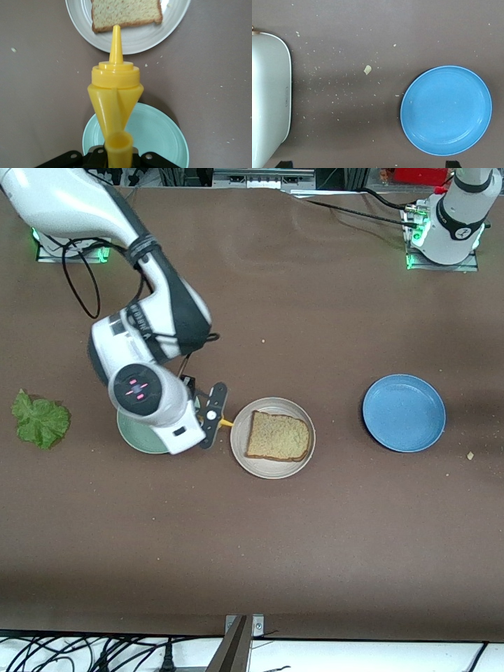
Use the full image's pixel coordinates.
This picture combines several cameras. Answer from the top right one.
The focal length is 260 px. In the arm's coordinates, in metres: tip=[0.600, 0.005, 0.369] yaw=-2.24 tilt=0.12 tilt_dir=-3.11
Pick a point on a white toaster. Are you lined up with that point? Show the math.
White toaster: at (261, 80)
Where the gripper would land: (367, 66)
Error right in the picture ≈ -0.153 m
Error up in the picture ≈ 0.011 m, ignoring height (the point only appears below the landing spot because of the viewpoint)
Picture right, in the arm's axes = (cos(yaw), sin(yaw)) = (cos(-2.24), sin(-2.24)) = (-0.620, -0.784)
Picture up, in the arm's axes = (-sin(yaw), cos(yaw)) = (0.784, -0.620)
Move = error right · picture right + error up · picture up = -0.153 · (-0.620, -0.784) + 0.011 · (0.784, -0.620) = (0.103, 0.113) m
New position = tip + move = (0.600, 0.005) + (0.103, 0.113) = (0.703, 0.118) m
Length of the move = √(0.103² + 0.113²) = 0.153 m
Lined up (within 0.02 m)? 0.153 ≥ 0.02, so no
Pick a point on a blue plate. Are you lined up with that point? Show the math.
Blue plate: at (447, 110)
Where the gripper would land: (367, 66)
Error right in the picture ≈ 0.170 m
Error up in the picture ≈ -0.101 m
Picture right, in the arm's axes = (cos(yaw), sin(yaw)) = (cos(-2.24), sin(-2.24)) = (-0.620, -0.784)
Picture up, in the arm's axes = (-sin(yaw), cos(yaw)) = (0.784, -0.620)
Move = error right · picture right + error up · picture up = 0.170 · (-0.620, -0.784) + (-0.101) · (0.784, -0.620) = (-0.185, -0.071) m
New position = tip + move = (0.600, 0.005) + (-0.185, -0.071) = (0.415, -0.066) m
Length of the move = √((-0.185)² + (-0.071)²) = 0.198 m
Lined up (within 0.02 m)? 0.198 ≥ 0.02, so no
